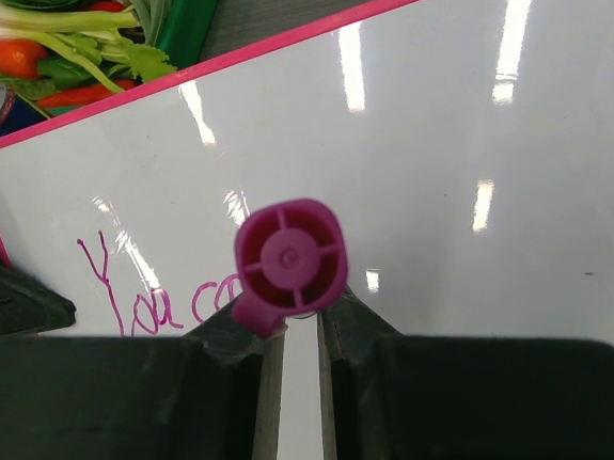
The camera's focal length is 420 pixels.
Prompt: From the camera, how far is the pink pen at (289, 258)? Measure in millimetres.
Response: 57 millimetres

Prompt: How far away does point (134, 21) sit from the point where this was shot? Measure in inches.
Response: 16.1 inches

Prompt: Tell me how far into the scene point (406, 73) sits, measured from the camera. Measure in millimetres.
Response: 163 millimetres

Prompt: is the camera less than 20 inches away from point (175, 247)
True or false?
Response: true

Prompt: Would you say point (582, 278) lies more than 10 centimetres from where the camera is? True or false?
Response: true

